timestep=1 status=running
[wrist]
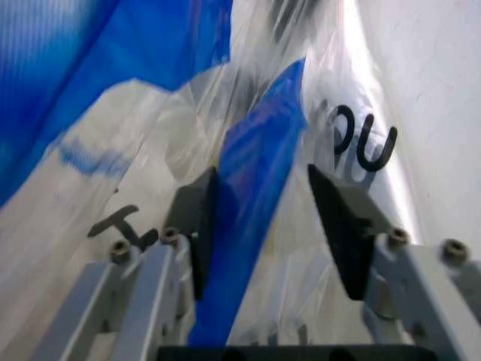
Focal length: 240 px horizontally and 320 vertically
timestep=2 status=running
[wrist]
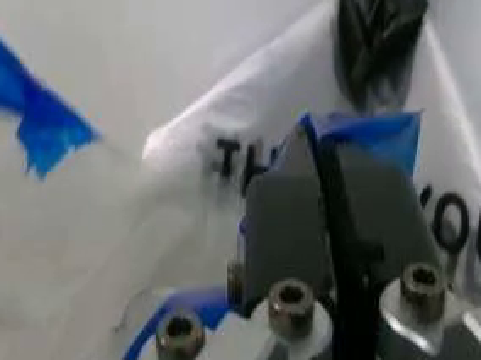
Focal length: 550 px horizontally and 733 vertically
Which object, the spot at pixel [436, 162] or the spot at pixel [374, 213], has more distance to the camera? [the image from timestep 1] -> The spot at pixel [436, 162]
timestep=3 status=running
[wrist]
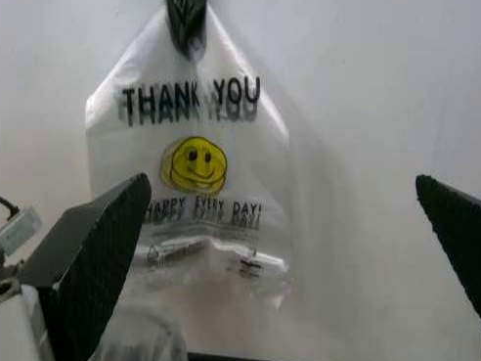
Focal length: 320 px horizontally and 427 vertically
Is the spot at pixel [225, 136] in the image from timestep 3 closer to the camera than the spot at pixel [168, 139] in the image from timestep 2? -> No
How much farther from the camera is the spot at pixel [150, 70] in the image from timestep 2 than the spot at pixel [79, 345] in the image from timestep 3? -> 43.8 centimeters
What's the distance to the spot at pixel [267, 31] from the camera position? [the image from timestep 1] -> 24.4 centimeters
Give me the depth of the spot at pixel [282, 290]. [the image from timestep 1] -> 23.8 centimeters
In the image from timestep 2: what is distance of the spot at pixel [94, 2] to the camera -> 54.0 centimeters
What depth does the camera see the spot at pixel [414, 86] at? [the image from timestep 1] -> 21.2 centimeters
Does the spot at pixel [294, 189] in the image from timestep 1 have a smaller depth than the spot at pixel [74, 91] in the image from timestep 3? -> Yes
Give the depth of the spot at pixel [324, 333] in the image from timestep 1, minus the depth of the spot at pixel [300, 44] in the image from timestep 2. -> -19.5 centimeters
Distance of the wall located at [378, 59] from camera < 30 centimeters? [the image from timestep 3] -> No
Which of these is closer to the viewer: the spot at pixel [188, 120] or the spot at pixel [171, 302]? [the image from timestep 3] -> The spot at pixel [188, 120]
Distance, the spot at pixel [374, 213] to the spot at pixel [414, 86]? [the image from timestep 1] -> 16.8 centimeters
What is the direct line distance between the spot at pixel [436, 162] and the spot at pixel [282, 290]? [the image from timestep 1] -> 16.1 centimeters
